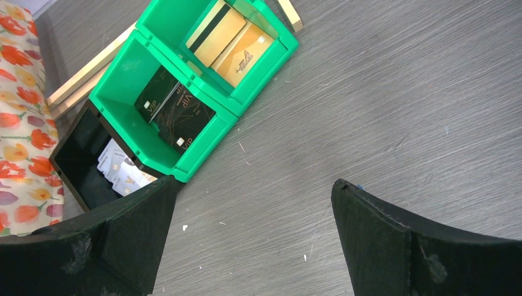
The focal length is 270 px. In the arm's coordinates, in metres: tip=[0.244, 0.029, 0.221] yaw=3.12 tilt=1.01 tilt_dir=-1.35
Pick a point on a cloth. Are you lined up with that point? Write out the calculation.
Cloth: at (31, 187)
Where the gripper would land if it went straight down: (312, 178)
Gap right in the picture ≈ -0.377 m
Gap up in the picture ≈ -0.012 m
Picture right, in the arm's axes = (cos(yaw), sin(yaw)) = (cos(3.12), sin(3.12)) = (-1.000, 0.022)
Picture up, in the arm's axes = (-sin(yaw), cos(yaw)) = (-0.022, -1.000)
Move = gap right × picture right + gap up × picture up = -0.377 × (-1.000, 0.022) + (-0.012) × (-0.022, -1.000) = (0.377, 0.004) m
Goal = tip + move = (0.244, 0.029) + (0.377, 0.004) = (0.621, 0.033) m
Distance to move = √(0.377² + 0.004²) = 0.377 m
Lined up (within 0.02 m)? 0.377 ≥ 0.02, so no
